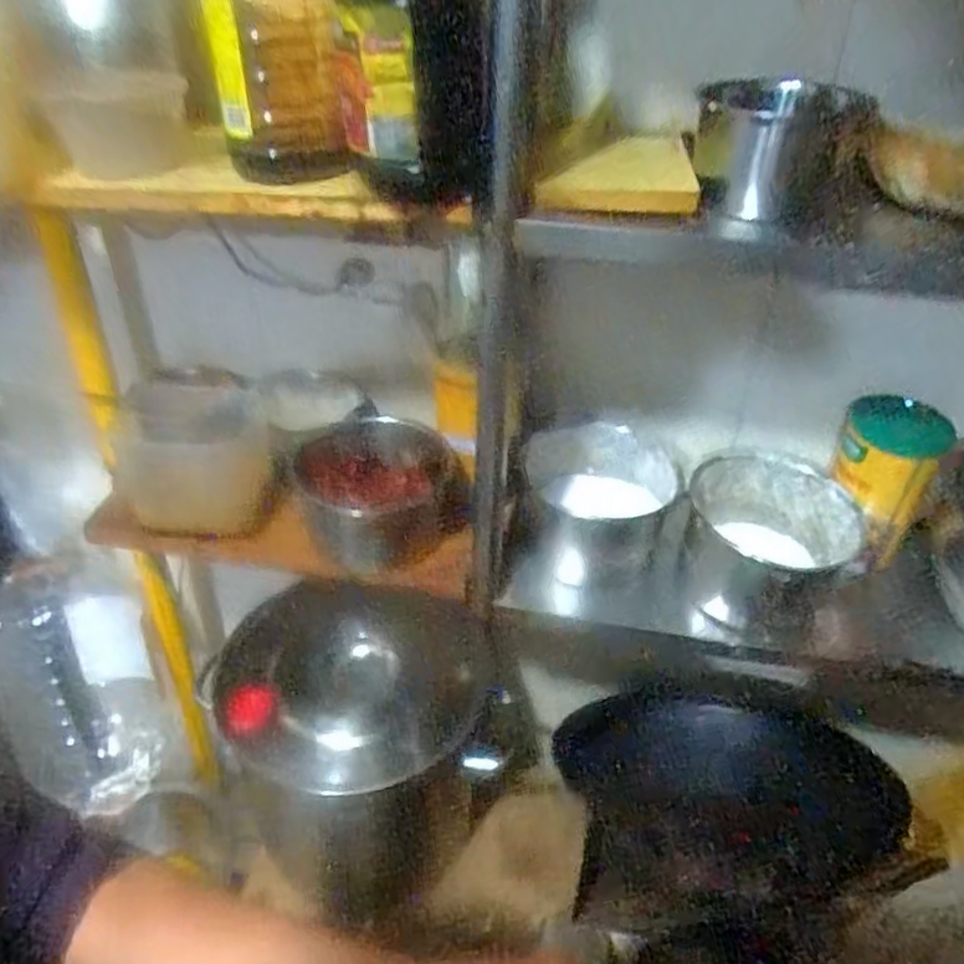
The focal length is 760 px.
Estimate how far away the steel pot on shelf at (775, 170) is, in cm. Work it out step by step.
Endpoints: (693, 160), (865, 160)
Real size ≈ 14.7 cm
Size in pixels = 865 − 693 = 172 px
Distance from the camera = focal length × real size ÷ size in pixels = 760 × 14.7 ÷ 172 = 65.0 cm
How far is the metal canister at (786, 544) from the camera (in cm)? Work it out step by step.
Endpoints: (775, 453), (776, 637)
Real size ≈ 20.7 cm
Size in pixels = √((776 − 775)² + (637 − 453)²) = 184 px
Distance from the camera = focal length × real size ÷ size in pixels = 760 × 20.7 ÷ 184 = 85.5 cm
